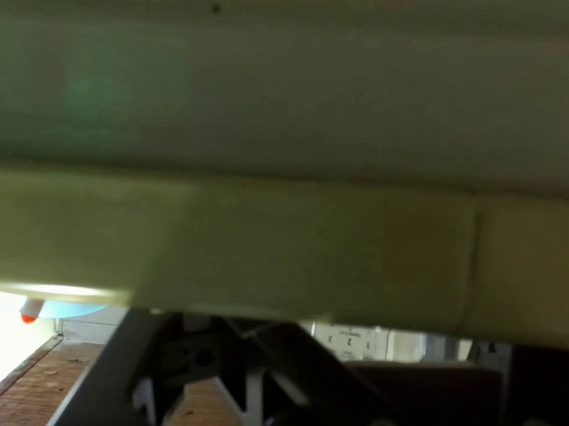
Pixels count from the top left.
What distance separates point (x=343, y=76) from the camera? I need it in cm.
The z-distance from the camera to point (x=343, y=76) is 7.4 cm.
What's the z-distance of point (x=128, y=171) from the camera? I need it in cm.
From the viewpoint of this photo, point (x=128, y=171) is 7.7 cm away.
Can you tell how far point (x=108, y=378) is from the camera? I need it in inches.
The z-distance from the camera to point (x=108, y=378) is 3.4 in.
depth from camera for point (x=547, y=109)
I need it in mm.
The distance between the lens and point (x=547, y=109) is 73 mm.
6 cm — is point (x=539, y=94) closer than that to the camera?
no
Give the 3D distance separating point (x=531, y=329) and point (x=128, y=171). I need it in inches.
The actual distance between point (x=531, y=329) and point (x=128, y=171) is close to 3.0 in.
